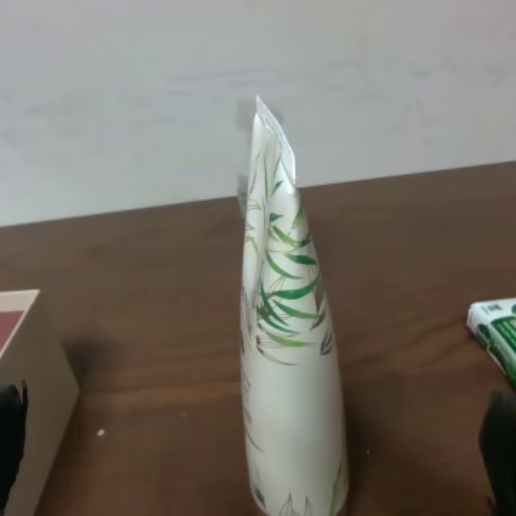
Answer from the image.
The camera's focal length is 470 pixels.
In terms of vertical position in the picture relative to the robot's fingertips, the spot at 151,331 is further up.
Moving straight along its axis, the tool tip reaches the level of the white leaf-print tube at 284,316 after 0.070 m.
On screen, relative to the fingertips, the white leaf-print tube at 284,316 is higher.
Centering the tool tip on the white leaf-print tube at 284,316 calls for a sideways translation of 0.012 m right.
